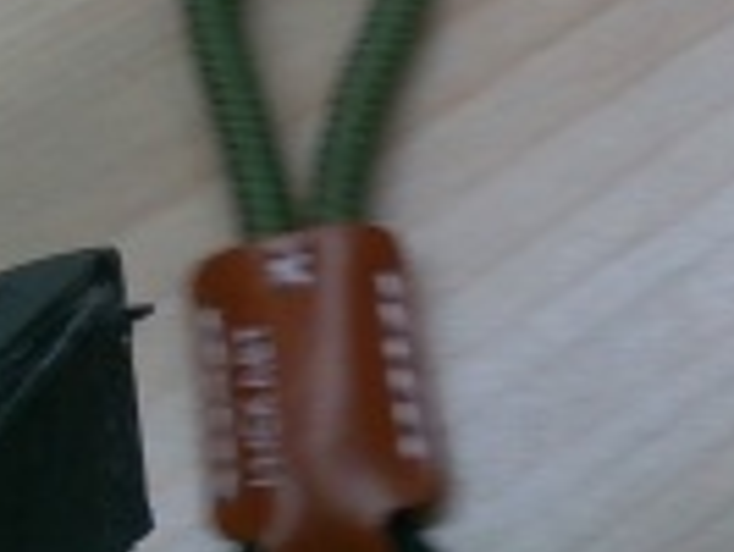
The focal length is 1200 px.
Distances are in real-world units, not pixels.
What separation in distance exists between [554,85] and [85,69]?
61mm

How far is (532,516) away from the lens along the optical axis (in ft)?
0.436

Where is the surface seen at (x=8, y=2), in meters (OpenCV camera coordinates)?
(-0.047, -0.036, 0.165)

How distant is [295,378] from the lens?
0.131 metres

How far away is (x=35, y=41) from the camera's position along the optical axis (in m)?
0.163

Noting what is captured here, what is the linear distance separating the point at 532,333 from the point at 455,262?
13 mm

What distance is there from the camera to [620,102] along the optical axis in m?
0.146

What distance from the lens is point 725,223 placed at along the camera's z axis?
13.9 centimetres

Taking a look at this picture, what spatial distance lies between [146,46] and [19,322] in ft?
0.276

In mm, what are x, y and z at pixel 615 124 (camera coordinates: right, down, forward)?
(31, -19, 145)

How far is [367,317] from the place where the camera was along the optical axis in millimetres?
132

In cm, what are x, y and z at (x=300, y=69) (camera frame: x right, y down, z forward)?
(-0.8, -2.7, 15.5)

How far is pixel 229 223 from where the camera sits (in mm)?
150

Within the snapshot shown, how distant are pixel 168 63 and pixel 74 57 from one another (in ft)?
0.041

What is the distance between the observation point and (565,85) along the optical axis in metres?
0.148

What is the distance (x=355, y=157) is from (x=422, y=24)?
2.2 centimetres

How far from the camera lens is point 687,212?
5.53 inches

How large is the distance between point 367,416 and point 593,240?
0.116 ft
